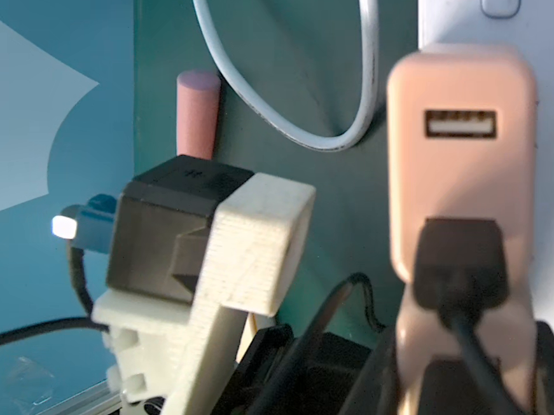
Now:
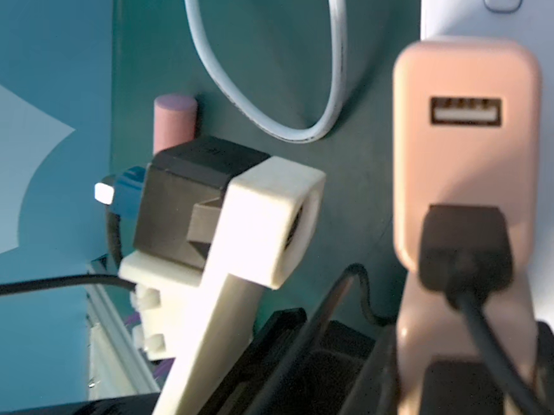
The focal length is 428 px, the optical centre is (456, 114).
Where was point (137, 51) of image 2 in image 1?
[158, 16]
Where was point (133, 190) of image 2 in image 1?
moved
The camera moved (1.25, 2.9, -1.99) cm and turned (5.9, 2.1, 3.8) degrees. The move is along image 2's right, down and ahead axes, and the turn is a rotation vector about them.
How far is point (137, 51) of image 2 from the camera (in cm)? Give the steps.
Match in image 1: (158, 16)
Lens distortion: small, but non-square pixels can throw off triangulation
Estimated depth ≈ 37.8 cm
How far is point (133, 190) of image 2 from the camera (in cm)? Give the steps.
Match in image 1: it moved, so can't triangulate
Estimated depth ≈ 14.0 cm
